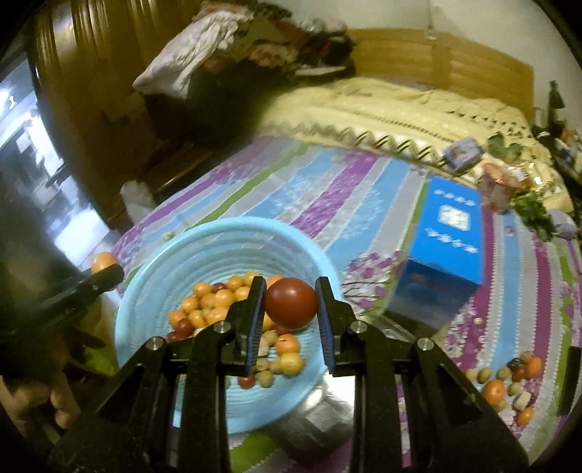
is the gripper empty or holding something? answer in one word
holding
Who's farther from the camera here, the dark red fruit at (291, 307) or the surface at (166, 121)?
the surface at (166, 121)
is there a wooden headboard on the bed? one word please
yes
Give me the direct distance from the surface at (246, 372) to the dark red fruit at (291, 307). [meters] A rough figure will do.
~0.04 m
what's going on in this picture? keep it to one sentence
a black gripper holds a dark red round fruit above a striped bed, with a basin of small round fruits, a box and other bits and pieces spread around.
